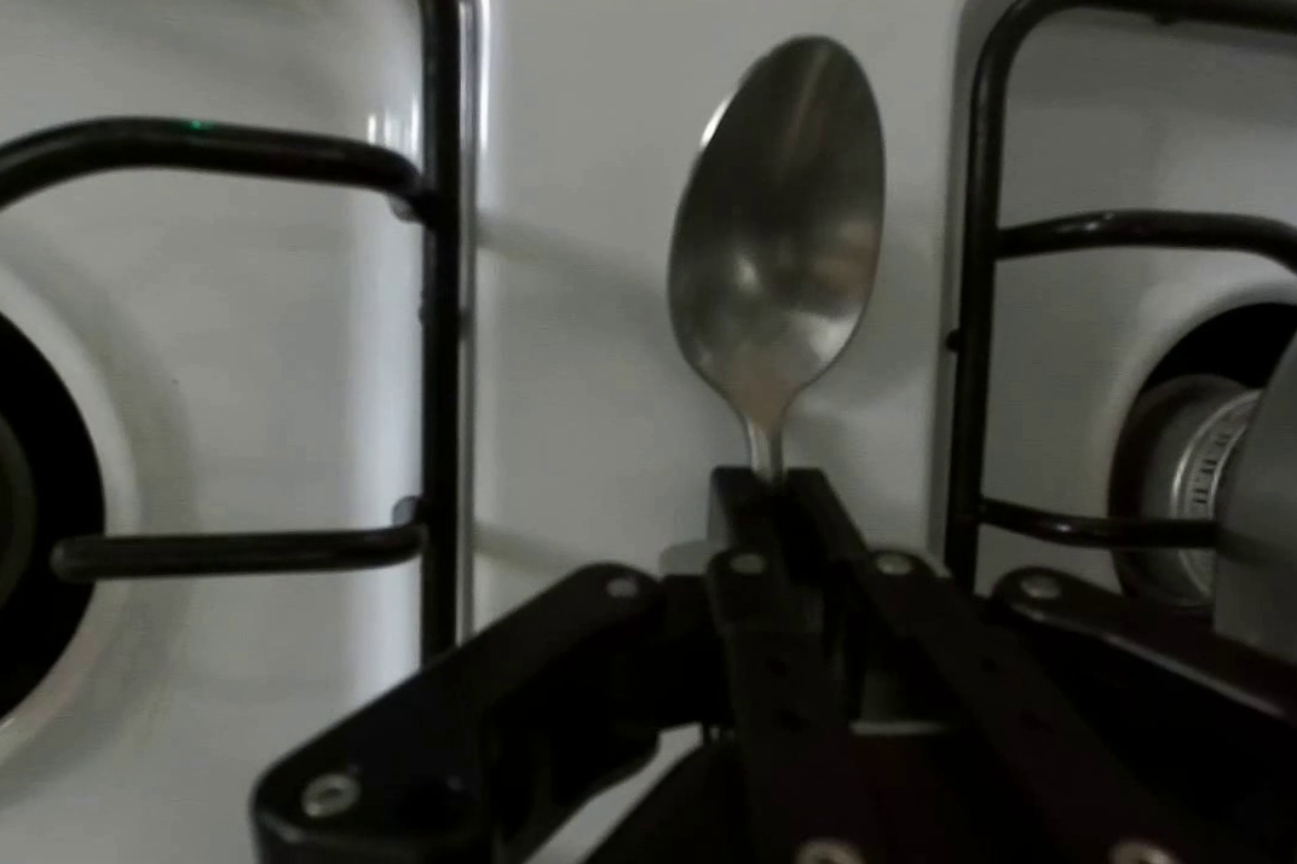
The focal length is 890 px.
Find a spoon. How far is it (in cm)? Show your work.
Pixel: (783, 217)
Edge pixels: (721, 396), (847, 49)
Size in the image = √((847 − 721)² + (396 − 49)²) = 369 px
True size ≈ 6.4 cm
Distance from the camera = focal length × true size ÷ size in the image = 890 × 6.4 ÷ 369 = 15.4 cm
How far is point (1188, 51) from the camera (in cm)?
20.6
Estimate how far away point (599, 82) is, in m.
0.162
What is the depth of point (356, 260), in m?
0.175
